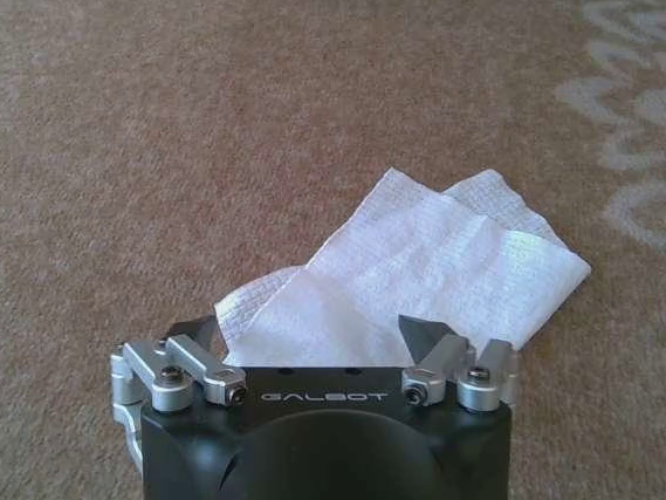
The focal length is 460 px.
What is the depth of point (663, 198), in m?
0.265
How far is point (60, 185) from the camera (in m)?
0.284
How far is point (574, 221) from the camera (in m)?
0.259
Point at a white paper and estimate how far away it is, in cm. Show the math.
Position in the image: (420, 272)
Edge pixels: (285, 268), (590, 268)
Span in the image = 590 - 285 = 305 px
Real span ≈ 15.9 cm
Distance = focal length × real span / span in the image = 460 × 15.9 / 305 = 24.0 cm
